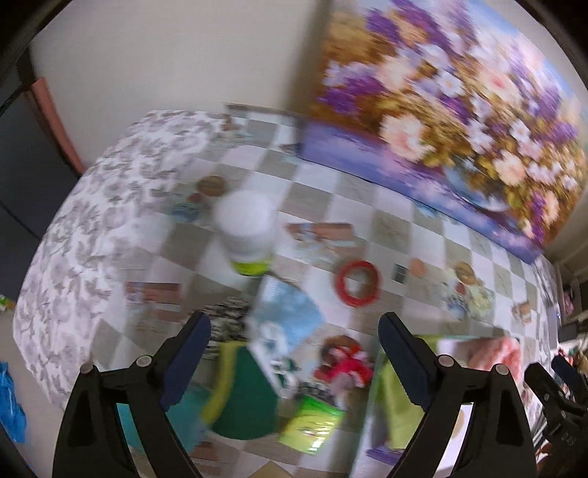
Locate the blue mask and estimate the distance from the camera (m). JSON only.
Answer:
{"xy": [294, 313], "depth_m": 0.226}

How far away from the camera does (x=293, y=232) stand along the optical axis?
0.299 m

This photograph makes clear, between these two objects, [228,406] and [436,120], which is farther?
[436,120]

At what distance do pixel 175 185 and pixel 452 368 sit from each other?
0.397 metres

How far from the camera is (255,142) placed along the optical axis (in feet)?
1.231

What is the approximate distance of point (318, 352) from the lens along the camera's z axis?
235 mm

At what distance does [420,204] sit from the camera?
0.338 metres

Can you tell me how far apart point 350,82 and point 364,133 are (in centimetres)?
8.3

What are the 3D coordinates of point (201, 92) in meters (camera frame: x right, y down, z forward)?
(-0.211, -0.370, 0.391)

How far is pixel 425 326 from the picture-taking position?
25.1 cm

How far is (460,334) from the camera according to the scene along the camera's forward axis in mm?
246

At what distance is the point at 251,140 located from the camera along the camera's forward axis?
1.241 feet

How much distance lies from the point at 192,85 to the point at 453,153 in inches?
21.54

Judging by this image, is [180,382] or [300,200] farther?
[300,200]

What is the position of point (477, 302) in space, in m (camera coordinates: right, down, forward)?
(0.296, 0.080, 0.266)

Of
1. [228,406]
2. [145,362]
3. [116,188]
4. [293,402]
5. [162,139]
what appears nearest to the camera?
[145,362]

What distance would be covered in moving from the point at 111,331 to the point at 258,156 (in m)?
0.358

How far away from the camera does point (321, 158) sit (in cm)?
34.7
